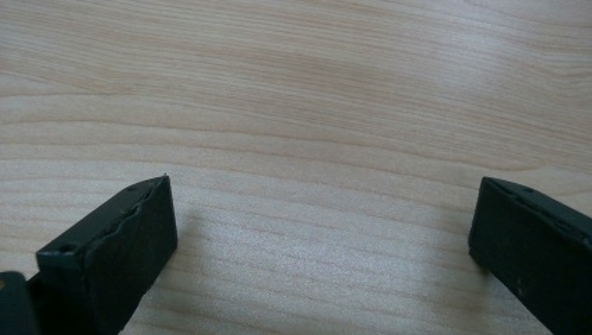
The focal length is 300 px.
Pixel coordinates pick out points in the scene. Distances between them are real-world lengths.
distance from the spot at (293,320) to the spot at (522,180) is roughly 9.2cm
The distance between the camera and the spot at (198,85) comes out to 12.5cm.
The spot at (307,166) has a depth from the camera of 10.9cm.
